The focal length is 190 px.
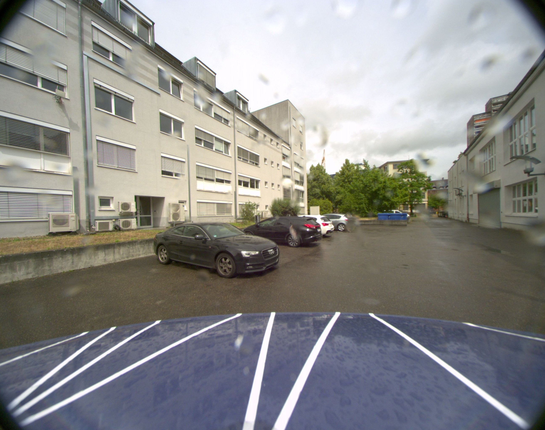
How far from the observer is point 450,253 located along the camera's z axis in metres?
7.62

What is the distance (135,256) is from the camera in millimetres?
6962

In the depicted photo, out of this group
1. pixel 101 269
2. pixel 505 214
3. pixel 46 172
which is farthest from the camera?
pixel 505 214

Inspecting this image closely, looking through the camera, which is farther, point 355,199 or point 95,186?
point 355,199

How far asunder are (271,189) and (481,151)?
22.6 metres

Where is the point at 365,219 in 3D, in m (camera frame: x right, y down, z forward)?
(11.82, 0.28, 24.60)

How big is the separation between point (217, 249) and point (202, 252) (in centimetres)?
48

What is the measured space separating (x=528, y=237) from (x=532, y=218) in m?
1.42

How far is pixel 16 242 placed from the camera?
757 cm

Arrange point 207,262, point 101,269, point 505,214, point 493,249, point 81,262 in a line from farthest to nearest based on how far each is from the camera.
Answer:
point 505,214
point 493,249
point 101,269
point 81,262
point 207,262

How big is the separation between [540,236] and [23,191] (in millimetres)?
24864

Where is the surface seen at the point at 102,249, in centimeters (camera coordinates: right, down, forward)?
(-549, 105, 615)

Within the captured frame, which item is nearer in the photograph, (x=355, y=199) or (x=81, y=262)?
(x=81, y=262)

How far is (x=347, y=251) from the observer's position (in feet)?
27.3

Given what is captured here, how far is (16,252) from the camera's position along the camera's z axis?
5.71 metres

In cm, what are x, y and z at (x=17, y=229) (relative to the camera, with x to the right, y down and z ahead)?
(-1077, 52, 805)

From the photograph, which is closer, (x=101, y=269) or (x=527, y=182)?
(x=101, y=269)

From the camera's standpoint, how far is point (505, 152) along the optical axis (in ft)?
45.7

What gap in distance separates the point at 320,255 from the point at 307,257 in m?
0.62

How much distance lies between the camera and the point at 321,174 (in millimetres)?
45569

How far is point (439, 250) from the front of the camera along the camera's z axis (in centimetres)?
822

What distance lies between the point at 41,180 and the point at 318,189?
41.6 metres

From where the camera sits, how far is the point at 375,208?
27.3 metres
